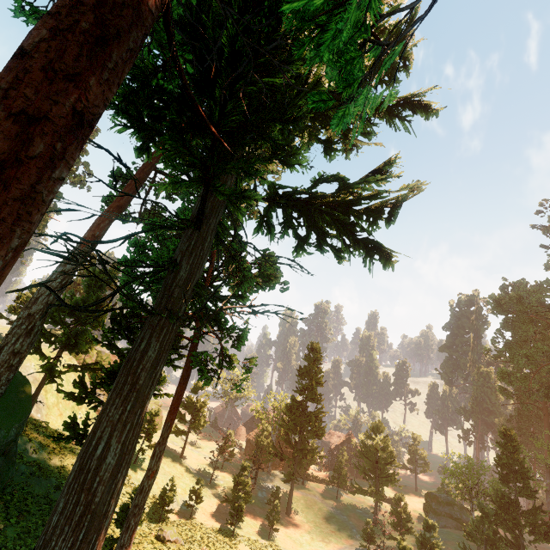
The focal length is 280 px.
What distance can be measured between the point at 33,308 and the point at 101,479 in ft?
51.7

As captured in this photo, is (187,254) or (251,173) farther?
(187,254)

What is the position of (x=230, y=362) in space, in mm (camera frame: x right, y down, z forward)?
(-2635, 5194, 16375)

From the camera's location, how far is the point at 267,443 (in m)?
47.9

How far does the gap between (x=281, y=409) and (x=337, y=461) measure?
20.6 meters

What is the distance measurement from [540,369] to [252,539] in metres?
50.0

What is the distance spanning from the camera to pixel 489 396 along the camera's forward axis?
68.9 metres

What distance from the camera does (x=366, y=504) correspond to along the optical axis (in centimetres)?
4850

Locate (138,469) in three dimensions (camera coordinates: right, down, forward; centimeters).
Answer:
(-1594, 2278, 3219)

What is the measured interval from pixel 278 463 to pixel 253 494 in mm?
14326

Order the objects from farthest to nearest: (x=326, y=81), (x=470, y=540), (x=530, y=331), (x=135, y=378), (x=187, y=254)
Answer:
(x=530, y=331) → (x=470, y=540) → (x=187, y=254) → (x=135, y=378) → (x=326, y=81)

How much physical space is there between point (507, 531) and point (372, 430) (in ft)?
60.2

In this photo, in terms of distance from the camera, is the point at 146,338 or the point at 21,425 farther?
the point at 21,425

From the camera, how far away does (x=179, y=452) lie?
46.8 metres

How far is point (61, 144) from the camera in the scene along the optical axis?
1541mm

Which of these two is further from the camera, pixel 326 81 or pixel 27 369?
pixel 27 369

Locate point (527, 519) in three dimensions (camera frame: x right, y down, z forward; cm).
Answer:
(2435, 2360, 2655)

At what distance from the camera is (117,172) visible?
28.4 meters

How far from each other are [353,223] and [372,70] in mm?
14180

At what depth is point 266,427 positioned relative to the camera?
4850 centimetres

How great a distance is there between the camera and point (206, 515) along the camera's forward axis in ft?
104

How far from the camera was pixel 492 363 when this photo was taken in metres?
78.9

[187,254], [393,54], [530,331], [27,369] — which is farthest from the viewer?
[530,331]
